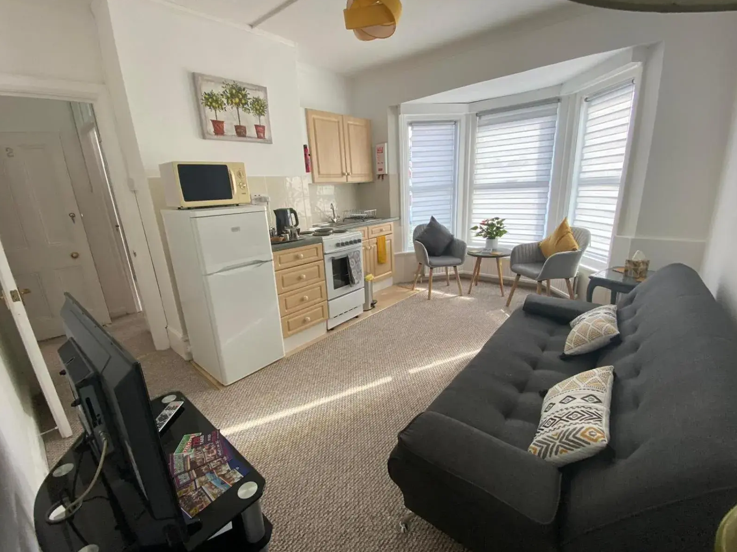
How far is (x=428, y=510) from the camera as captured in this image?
1120 millimetres

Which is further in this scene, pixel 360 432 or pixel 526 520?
pixel 360 432

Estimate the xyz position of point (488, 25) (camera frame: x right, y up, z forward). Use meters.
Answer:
(1.13, 2.35, 2.98)

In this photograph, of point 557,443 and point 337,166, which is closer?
point 557,443

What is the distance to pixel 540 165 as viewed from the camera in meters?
3.96

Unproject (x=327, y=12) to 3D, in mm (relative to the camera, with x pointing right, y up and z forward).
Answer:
(-336, 2184, 2622)

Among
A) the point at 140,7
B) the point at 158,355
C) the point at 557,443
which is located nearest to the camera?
the point at 557,443

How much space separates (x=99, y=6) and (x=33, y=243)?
231 centimetres

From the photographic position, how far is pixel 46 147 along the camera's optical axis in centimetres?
313

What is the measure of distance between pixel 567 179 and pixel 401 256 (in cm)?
222

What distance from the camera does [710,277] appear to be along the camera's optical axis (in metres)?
2.14

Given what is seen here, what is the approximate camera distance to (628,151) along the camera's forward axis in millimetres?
2754

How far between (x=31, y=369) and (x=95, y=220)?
6.18 ft

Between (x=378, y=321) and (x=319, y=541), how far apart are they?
87.1 inches

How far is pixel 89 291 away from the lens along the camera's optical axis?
11.3 ft

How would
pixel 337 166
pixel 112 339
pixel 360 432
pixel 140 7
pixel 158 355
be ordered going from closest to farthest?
pixel 112 339 → pixel 360 432 → pixel 140 7 → pixel 158 355 → pixel 337 166

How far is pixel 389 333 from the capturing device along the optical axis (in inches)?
123

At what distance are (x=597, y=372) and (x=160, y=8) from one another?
142 inches

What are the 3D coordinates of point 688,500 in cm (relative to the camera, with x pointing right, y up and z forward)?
(68, -47, 67)

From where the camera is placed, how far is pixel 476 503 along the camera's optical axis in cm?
94

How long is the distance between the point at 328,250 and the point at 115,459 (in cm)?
237

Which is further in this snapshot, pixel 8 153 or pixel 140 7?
pixel 8 153

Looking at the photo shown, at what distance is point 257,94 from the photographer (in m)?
2.99
